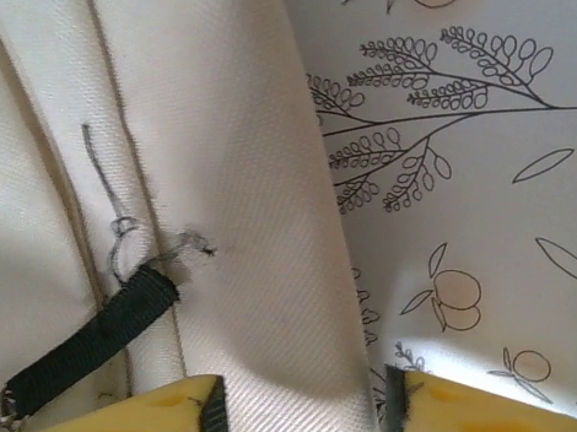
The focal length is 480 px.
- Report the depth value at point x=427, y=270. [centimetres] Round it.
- Approximately 10 cm.
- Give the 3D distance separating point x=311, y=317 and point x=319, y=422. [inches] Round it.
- 1 in
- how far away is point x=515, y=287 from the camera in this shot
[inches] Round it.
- The depth is 4 in.
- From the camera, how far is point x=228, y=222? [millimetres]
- About 99 mm from the camera.
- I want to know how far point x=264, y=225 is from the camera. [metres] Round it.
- Estimated at 0.10 m.
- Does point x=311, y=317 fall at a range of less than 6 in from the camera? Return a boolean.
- true
